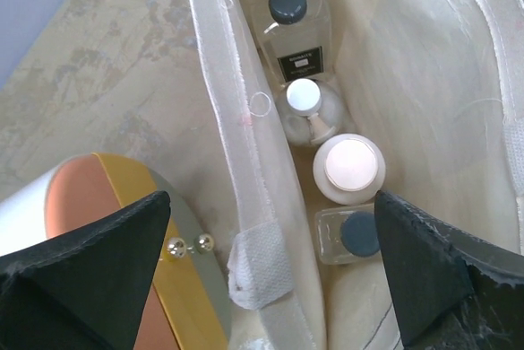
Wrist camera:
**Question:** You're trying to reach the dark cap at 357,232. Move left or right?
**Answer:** right

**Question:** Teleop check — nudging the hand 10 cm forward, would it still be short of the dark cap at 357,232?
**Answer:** no

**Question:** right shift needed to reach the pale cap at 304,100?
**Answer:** yes

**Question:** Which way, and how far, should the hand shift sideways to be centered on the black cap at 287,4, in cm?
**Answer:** 0.8 cm right

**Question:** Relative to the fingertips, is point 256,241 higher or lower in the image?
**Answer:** lower

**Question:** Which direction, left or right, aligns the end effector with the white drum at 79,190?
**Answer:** left

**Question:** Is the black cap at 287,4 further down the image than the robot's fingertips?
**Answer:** no

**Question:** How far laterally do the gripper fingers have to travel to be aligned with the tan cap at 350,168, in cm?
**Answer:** 6.2 cm right

